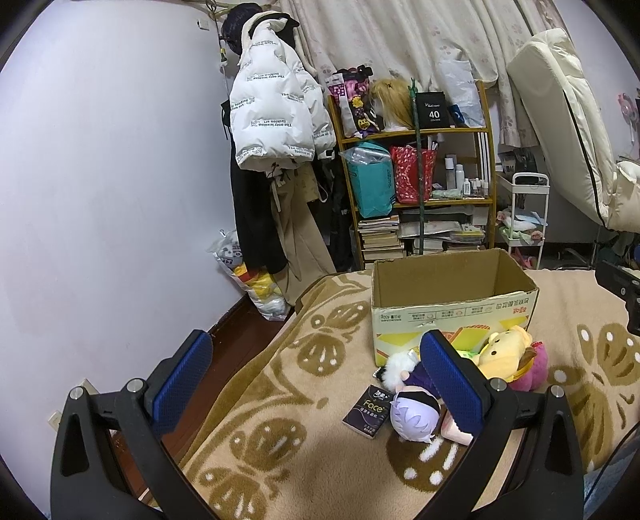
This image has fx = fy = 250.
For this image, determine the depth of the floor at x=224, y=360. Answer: Around 105.8 cm
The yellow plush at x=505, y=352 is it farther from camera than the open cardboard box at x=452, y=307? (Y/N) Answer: N
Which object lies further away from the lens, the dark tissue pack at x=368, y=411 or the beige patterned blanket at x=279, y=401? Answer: The beige patterned blanket
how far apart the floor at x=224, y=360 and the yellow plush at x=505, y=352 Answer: Around 113.7 cm
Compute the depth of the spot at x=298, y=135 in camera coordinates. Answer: Around 73.7 cm
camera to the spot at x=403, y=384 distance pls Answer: Around 26.9 cm
